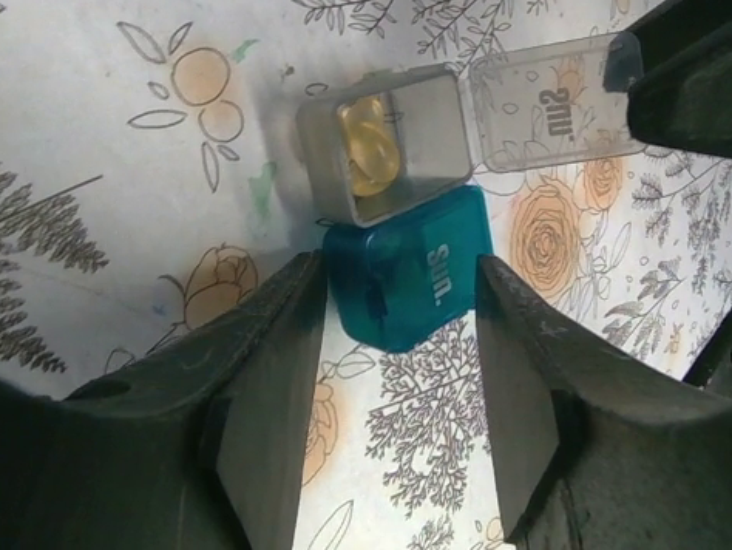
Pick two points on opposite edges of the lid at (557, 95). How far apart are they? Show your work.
Real size ≈ 2.7 cm
Endpoints: (550, 45), (568, 161)
Apparent size = √((568 − 550)² + (161 − 45)²) = 117 px
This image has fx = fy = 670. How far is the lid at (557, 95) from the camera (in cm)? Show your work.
Distance = focal length × real size / apparent size = 670 × 2.7 / 117 = 15.5 cm
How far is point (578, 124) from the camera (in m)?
0.15
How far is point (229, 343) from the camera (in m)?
0.09
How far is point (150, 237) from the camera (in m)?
0.13
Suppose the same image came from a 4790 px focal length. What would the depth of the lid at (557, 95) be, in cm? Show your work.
Distance = focal length × real size / apparent size = 4790 × 2.7 / 117 = 110.5 cm
